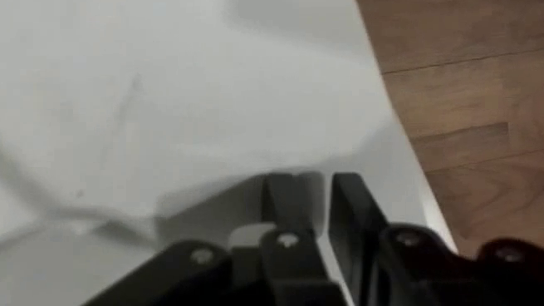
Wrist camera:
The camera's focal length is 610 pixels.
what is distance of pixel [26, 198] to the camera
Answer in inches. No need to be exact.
6
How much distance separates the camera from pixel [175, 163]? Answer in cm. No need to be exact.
16
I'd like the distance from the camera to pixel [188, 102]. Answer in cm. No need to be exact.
17
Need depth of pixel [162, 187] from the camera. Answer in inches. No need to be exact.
6
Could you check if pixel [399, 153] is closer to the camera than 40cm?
yes
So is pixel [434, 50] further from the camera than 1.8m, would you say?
no
